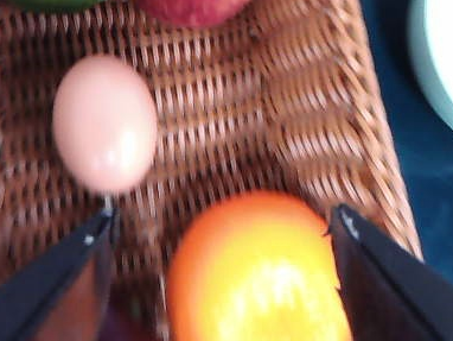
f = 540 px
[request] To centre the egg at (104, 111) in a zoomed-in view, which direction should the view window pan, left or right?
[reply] left
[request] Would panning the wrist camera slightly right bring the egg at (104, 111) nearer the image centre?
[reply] no
